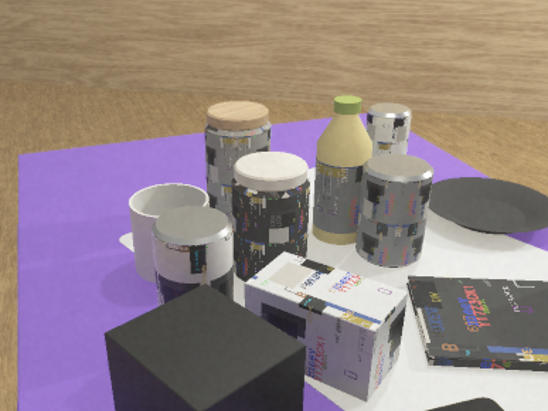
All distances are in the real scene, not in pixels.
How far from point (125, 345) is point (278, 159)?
0.952ft

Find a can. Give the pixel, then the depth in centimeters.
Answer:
(392, 209), 67.0 centimeters

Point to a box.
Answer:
(207,393)

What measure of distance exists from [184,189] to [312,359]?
268mm

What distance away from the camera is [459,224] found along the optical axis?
0.790m

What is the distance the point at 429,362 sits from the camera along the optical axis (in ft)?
1.822

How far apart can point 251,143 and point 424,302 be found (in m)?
0.269

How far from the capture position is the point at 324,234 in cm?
75.0

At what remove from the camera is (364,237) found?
70.4cm

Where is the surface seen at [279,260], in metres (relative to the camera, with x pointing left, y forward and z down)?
(-0.005, 0.572, 0.050)

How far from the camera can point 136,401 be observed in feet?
1.405

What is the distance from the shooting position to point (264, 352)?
41.8cm

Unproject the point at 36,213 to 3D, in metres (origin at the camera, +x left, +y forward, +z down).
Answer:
(0.321, 0.814, 0.010)

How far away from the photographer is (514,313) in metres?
0.614

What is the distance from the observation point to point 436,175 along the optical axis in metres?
0.946

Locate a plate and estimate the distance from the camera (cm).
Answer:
(493, 206), 84.2 cm

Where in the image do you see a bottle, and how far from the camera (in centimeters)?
(340, 173), 71.0 centimeters
